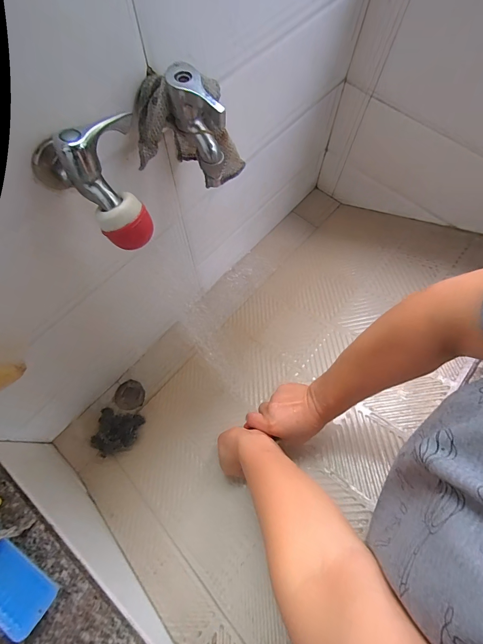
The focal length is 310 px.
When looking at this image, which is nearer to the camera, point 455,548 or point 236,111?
point 455,548

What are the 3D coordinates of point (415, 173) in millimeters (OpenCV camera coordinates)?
(365, -311, 658)

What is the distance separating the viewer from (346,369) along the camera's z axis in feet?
1.22

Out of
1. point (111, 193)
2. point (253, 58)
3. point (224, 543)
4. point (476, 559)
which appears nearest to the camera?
point (476, 559)

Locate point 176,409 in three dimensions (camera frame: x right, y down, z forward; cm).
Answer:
(-13.0, 17.4, 62.7)

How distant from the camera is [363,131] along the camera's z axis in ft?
2.23

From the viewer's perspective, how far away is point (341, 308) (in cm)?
64.4

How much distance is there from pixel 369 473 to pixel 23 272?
21.20 inches

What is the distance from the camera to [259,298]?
72.8 cm

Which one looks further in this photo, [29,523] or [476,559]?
[29,523]

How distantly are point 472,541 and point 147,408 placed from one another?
1.890 feet

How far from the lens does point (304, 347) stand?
24.25 inches

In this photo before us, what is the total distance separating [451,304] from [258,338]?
41.6cm

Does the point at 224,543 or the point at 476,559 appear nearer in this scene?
the point at 476,559

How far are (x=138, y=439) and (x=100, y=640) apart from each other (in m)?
0.28

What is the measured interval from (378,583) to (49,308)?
1.422ft

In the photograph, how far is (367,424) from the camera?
1.655 feet

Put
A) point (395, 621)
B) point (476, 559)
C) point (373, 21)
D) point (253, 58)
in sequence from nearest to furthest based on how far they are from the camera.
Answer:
point (476, 559)
point (395, 621)
point (253, 58)
point (373, 21)

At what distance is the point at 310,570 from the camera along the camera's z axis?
23.7cm

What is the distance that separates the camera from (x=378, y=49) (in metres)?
0.56

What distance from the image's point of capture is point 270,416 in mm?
454

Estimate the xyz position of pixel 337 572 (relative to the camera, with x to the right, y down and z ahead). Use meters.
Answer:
(0.070, 0.182, 0.228)

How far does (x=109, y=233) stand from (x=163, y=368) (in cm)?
44.3
